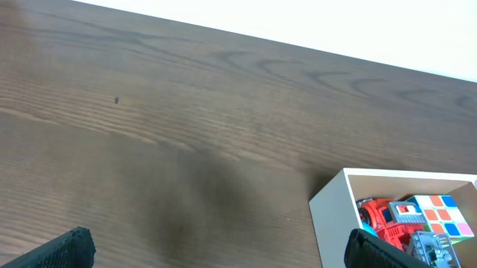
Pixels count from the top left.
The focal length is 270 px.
The axial distance from the jaws to the colour-tiled cube at 437,205 is 0.210m.
Relative to the jaws, the side-to-side position of the red toy at 393,231 is 0.216m to the right.
Only counting the approach direction, the red toy at 393,231 is forward of the fingertip plane by 0.174m.
The lateral move that lines the hand up with the colour-tiled cube at 437,205 is 0.293m to the right.
